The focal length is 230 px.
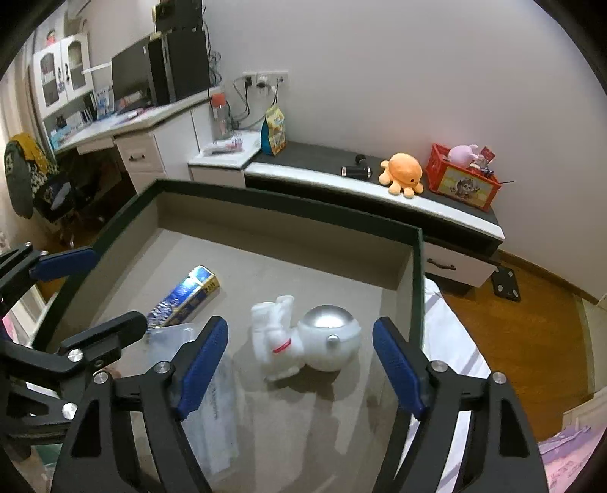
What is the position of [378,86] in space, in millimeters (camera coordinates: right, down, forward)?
(345, -756, 767)

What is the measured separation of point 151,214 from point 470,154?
1069 millimetres

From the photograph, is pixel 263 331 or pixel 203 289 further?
pixel 203 289

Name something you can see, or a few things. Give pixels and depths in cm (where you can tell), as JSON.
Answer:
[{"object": "blue box", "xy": [186, 296], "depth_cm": 17.0}, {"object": "clear plastic case", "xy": [213, 402]}]

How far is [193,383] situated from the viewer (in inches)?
2.68

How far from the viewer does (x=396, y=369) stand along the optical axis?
0.259ft

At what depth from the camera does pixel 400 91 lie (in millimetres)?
747

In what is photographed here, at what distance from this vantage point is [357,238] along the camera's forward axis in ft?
0.626

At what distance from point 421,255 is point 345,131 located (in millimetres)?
1046

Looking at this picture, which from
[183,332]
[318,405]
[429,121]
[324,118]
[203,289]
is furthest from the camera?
[324,118]

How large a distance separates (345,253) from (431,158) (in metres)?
1.006

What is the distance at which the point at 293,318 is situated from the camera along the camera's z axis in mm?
179

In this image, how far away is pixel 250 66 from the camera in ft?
2.721

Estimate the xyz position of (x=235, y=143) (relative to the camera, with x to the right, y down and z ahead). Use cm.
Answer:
(-29.5, -54.7, 97.0)

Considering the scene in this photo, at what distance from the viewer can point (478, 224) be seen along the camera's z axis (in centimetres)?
73.5

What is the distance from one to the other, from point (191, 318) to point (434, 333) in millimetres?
205

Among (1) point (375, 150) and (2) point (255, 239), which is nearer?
(2) point (255, 239)

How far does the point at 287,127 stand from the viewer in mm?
1060
